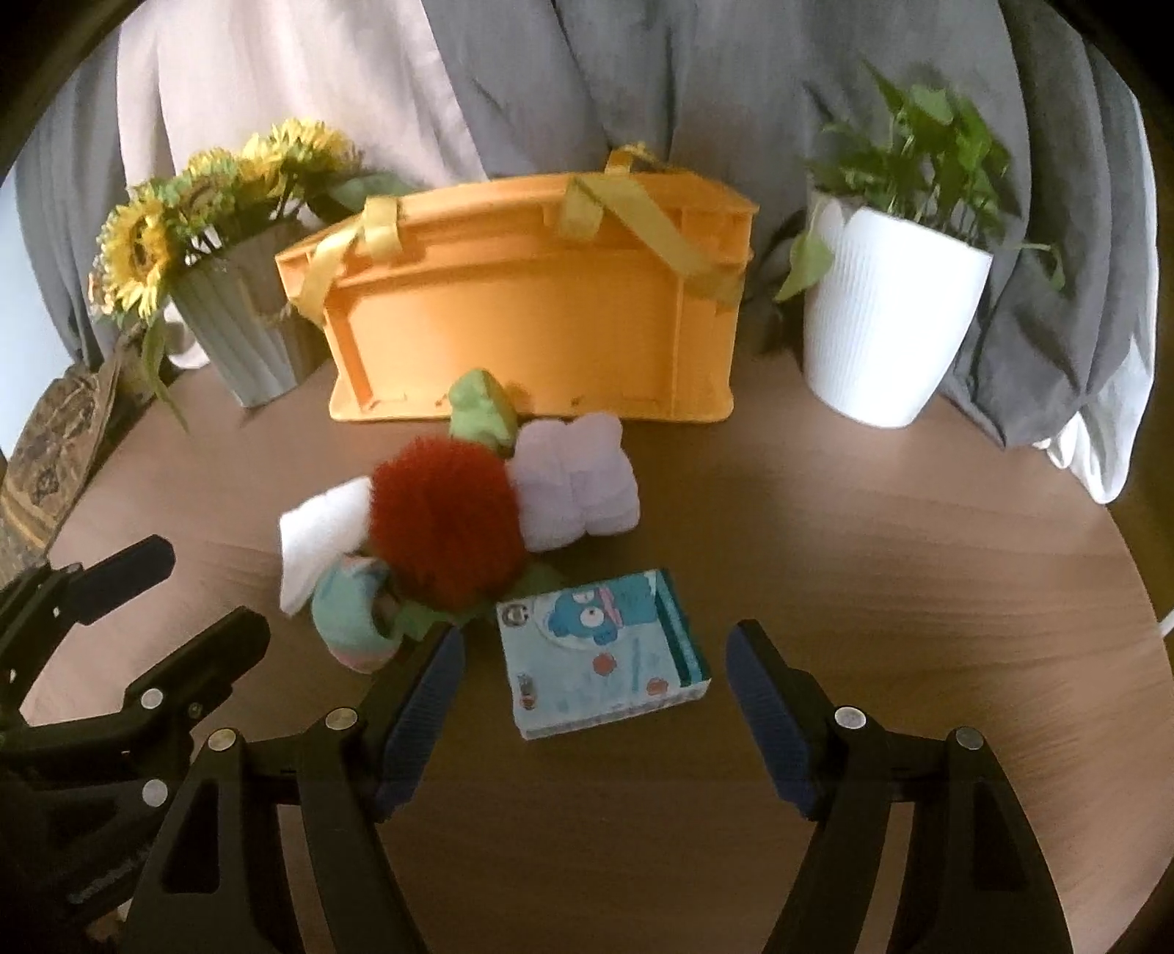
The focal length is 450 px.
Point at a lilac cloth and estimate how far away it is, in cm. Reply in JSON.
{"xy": [577, 489], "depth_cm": 18.5}
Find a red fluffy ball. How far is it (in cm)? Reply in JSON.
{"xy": [445, 522], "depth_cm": 16.7}
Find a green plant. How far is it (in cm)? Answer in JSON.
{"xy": [888, 323], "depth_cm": 22.5}
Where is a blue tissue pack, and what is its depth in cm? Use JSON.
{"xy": [602, 654], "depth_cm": 15.3}
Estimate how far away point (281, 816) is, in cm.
12.3
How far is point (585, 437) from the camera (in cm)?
18.9
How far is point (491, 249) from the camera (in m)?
0.20
